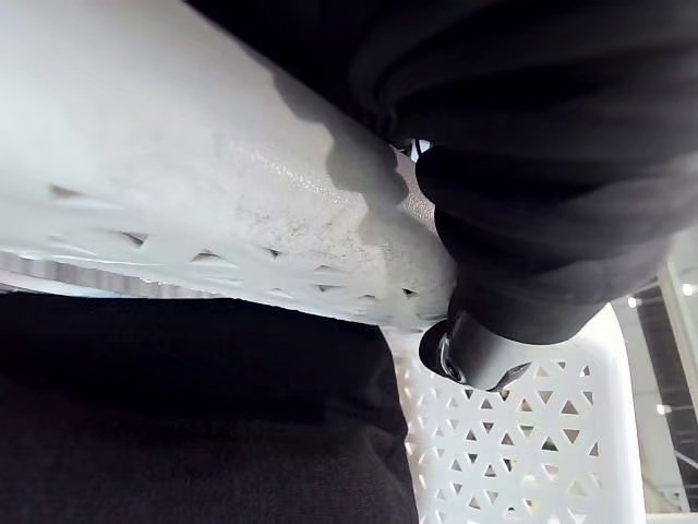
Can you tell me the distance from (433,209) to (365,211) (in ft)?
0.062

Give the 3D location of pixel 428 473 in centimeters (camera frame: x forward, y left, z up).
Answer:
(17.4, -3.6, -10.5)

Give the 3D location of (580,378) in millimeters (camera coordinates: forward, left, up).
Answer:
(139, -93, -44)

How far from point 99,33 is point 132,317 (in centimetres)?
9.8

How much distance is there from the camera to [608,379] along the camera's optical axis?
0.435 feet

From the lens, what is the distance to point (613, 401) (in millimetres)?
131

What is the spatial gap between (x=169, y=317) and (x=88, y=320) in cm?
2.4

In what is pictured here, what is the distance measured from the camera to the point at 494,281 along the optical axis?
0.063 metres

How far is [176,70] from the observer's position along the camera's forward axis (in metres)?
0.046

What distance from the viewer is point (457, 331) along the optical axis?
8.7 centimetres

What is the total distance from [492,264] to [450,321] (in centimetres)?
3.4

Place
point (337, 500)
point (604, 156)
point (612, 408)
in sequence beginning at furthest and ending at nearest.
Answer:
1. point (612, 408)
2. point (337, 500)
3. point (604, 156)

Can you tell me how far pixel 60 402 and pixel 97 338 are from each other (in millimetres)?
21

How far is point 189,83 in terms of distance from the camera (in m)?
0.047

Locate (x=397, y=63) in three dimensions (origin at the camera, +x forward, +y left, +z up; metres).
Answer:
(0.051, -0.006, 0.032)

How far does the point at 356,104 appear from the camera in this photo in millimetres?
64

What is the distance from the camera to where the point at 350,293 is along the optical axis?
0.279 ft

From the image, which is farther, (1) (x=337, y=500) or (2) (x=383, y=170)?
(1) (x=337, y=500)

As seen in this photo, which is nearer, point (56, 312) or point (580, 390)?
point (56, 312)

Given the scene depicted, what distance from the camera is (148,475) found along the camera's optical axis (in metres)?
0.086

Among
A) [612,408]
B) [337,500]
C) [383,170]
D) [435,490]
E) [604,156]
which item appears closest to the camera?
[604,156]

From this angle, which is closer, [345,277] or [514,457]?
[345,277]

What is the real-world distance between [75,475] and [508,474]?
16.1 centimetres
